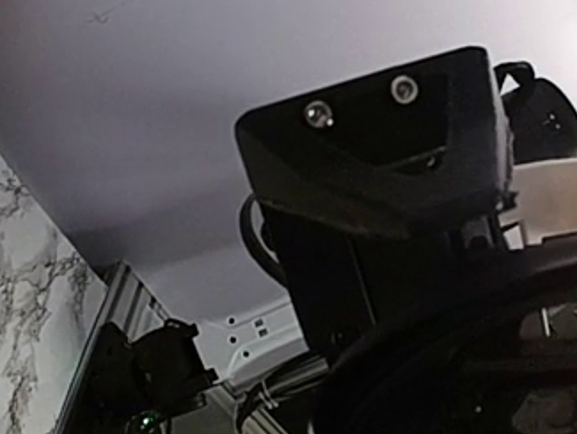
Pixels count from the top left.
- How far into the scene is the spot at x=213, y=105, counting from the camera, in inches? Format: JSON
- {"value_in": 27.6}
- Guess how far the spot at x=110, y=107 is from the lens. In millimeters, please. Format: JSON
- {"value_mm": 698}
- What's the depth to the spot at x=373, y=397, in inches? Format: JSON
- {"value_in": 3.5}
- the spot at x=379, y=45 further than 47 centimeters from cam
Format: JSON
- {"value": true}
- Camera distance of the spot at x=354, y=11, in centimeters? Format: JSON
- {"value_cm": 64.6}
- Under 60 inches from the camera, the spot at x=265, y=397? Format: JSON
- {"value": true}
